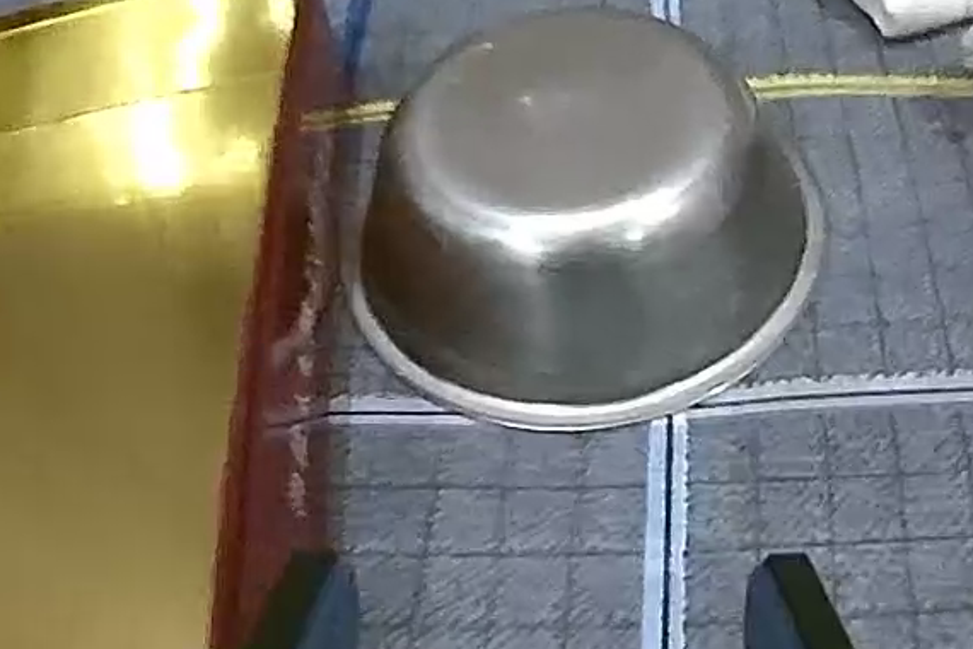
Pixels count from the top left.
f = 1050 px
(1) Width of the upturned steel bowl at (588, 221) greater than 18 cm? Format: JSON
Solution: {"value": false}
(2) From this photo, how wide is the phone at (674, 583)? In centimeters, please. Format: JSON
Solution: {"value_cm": null}
